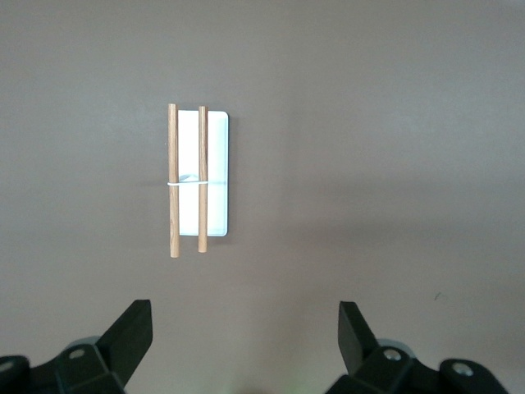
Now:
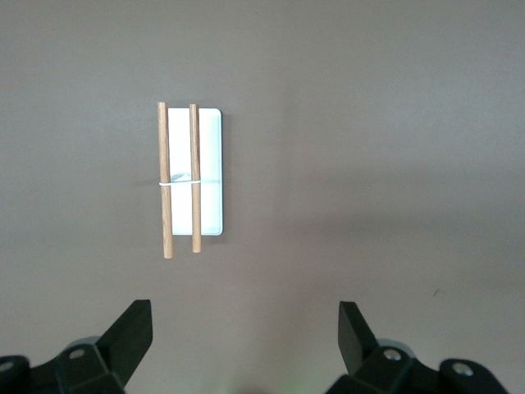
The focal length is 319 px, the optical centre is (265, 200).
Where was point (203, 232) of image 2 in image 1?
[208, 233]
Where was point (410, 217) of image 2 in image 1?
[412, 221]
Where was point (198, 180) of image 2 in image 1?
[206, 181]
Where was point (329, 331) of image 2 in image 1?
[331, 332]
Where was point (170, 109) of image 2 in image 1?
[180, 111]
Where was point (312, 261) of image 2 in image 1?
[315, 263]
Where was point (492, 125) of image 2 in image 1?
[494, 131]
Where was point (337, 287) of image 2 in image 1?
[339, 289]
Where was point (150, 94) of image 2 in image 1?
[159, 96]
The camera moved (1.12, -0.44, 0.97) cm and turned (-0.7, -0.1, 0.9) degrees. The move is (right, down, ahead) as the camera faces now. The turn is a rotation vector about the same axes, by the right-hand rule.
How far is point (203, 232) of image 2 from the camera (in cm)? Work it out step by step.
In image 1: (208, 233)
Lens distortion: small
Without the rotation = (208, 233) rotated by (0.7, 0.1, -0.9) degrees = (209, 230)
Parallax in x = 209 - 203 = 6 px, too small to triangulate
Estimated depth ≈ 62.3 cm
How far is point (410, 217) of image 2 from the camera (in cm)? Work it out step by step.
In image 1: (412, 221)
Lens distortion: small
Without the rotation = (412, 221) rotated by (0.7, 0.1, -0.9) degrees = (413, 215)
Parallax in x = 413 - 410 = 3 px, too small to triangulate
Estimated depth ≈ 63.1 cm
